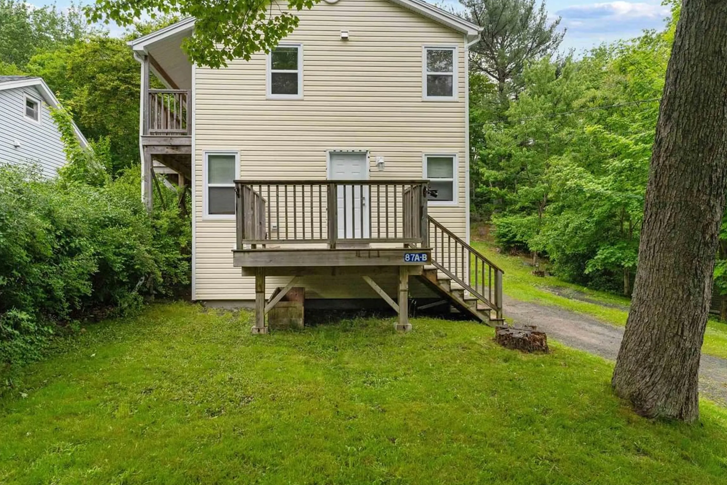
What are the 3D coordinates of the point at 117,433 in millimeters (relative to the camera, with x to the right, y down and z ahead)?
(-2076, 1598, 3189)

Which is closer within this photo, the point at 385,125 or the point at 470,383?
the point at 470,383

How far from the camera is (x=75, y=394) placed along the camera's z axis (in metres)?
3.85

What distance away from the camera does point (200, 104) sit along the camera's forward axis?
311 inches

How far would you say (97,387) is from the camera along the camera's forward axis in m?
4.06

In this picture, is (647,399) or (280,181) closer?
(647,399)

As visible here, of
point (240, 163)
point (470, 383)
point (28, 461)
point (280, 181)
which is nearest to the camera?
point (28, 461)

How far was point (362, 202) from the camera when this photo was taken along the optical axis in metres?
6.20

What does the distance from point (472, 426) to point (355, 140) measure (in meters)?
6.14

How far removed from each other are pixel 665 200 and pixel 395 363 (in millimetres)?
3335

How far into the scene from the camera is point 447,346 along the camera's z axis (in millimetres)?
5852

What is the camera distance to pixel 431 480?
112 inches

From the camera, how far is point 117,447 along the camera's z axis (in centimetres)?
298

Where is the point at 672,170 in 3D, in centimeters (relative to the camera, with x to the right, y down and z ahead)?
(272, -64, 373)

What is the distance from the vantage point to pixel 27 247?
4674mm

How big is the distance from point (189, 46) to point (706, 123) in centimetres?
536

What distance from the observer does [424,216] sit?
639 cm

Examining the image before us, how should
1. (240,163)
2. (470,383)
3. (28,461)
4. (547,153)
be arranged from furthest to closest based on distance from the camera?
(547,153) > (240,163) > (470,383) > (28,461)

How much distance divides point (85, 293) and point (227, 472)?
410 centimetres

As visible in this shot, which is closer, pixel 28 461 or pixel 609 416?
pixel 28 461

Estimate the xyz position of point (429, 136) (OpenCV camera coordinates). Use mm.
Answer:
(1363, -2256, 8481)

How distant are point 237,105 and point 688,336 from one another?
310 inches

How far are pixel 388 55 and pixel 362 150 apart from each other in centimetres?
211
